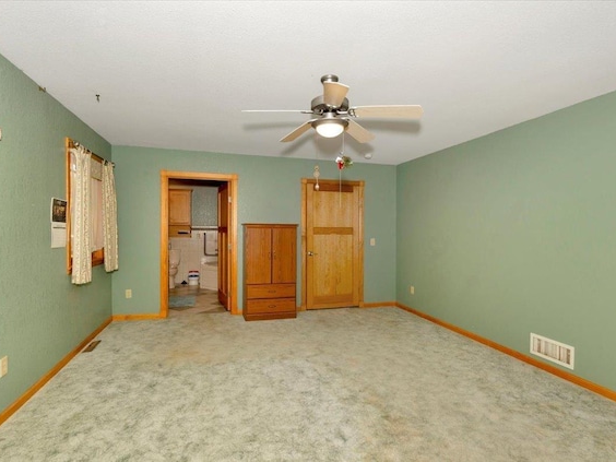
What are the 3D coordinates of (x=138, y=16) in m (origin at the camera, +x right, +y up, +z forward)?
(-0.94, 1.19, 1.76)

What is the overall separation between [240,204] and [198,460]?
372 cm

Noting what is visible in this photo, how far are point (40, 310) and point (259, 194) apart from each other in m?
3.20

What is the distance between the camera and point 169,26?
186cm

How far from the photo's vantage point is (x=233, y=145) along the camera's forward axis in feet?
14.9

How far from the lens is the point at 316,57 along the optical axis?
2200mm

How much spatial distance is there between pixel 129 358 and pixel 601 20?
14.7ft

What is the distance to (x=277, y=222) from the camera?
17.4ft

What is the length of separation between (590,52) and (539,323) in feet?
8.04

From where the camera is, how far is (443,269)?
473 centimetres

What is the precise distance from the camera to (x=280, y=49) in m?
2.10

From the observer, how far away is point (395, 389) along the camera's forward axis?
2781 mm

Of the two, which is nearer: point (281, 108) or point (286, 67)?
point (286, 67)

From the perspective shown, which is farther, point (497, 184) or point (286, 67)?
point (497, 184)

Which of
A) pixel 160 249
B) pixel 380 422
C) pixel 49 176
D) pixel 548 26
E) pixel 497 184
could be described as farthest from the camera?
pixel 160 249

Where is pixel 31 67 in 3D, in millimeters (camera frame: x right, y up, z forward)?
(-2032, 1201, 2294)

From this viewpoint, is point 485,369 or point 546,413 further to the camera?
point 485,369

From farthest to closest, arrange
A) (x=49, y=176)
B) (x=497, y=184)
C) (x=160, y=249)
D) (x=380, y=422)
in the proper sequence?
(x=160, y=249) → (x=497, y=184) → (x=49, y=176) → (x=380, y=422)

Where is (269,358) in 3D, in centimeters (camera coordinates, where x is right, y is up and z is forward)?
(-41, -133, 338)

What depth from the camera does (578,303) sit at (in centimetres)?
305

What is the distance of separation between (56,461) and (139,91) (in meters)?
2.68

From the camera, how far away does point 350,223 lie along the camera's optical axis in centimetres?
566

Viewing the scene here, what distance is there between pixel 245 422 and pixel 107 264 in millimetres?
2889
